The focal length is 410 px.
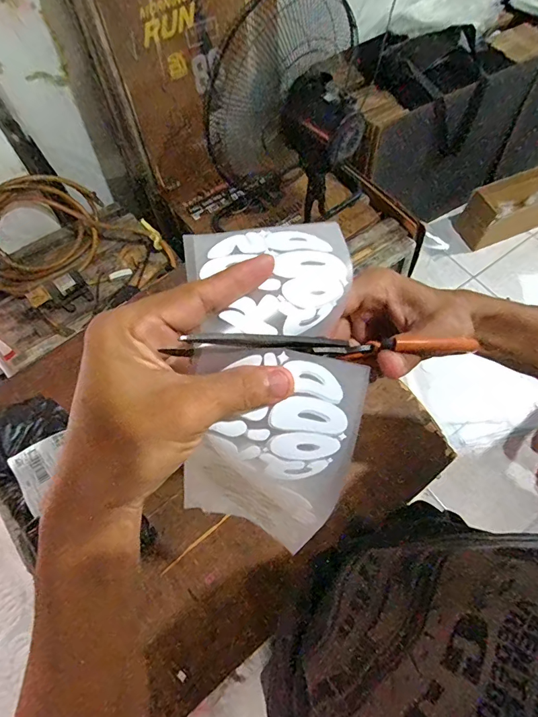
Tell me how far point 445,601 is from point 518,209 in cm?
204.6

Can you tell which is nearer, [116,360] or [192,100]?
[116,360]

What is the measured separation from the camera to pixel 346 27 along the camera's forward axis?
94.1cm

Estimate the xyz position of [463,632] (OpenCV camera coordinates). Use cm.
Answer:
(11.0, 15.4, 23.3)

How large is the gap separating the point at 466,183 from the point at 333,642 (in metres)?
1.82

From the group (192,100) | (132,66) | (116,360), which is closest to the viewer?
(116,360)

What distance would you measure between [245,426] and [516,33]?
208.6 centimetres

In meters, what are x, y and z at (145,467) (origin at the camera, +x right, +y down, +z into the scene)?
(-0.051, 0.045, 0.171)

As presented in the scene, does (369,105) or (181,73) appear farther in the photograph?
(369,105)

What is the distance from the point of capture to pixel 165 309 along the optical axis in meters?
0.19

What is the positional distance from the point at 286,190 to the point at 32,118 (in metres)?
0.69

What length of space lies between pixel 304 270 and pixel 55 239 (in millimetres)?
1138

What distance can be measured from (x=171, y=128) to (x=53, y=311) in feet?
1.88

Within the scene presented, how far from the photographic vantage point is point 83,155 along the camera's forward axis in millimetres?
1242

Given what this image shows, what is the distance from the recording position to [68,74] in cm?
107.8

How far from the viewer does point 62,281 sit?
3.301ft

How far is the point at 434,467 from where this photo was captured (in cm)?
63.9

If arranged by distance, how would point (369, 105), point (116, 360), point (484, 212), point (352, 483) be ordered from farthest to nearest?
point (484, 212) > point (369, 105) > point (352, 483) > point (116, 360)

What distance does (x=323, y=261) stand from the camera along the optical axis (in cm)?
23.3

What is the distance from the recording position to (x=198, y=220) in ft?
3.86

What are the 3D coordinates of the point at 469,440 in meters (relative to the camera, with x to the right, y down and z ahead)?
(0.733, 0.298, 1.514)

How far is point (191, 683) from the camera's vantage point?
1.761 feet

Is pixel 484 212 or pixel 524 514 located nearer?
pixel 524 514
